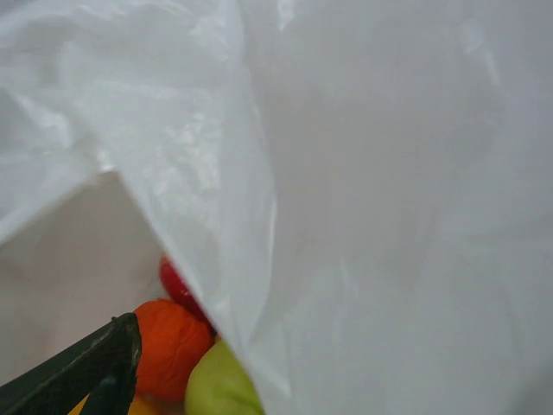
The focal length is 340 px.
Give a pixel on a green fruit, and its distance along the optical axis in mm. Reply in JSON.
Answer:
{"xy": [217, 384], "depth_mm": 161}

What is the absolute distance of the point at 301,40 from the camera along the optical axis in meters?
0.281

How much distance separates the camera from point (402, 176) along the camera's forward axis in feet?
0.800

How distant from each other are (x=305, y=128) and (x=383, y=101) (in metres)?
0.066

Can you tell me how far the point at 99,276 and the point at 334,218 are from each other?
22.3 cm

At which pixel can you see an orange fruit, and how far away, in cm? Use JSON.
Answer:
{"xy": [168, 347], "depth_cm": 19.6}

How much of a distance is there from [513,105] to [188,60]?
261 millimetres

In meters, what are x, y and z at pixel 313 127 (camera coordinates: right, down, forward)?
(0.025, -0.061, 0.257)

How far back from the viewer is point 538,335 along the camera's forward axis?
0.191 m

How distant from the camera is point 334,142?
9.96 inches

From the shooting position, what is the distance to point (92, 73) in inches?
10.63

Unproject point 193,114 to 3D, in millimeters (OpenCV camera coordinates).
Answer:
(-67, -73, 263)

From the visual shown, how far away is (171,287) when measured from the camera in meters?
0.240

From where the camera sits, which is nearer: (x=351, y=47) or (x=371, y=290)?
(x=371, y=290)

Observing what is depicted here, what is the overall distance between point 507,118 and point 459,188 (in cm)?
7.4

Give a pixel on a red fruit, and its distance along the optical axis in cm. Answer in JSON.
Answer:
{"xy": [177, 286], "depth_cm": 23.6}

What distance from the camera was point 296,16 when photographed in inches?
11.25

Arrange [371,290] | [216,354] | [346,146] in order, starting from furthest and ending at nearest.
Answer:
[346,146], [371,290], [216,354]

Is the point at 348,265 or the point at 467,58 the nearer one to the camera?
the point at 348,265

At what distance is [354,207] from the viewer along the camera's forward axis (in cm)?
23.7
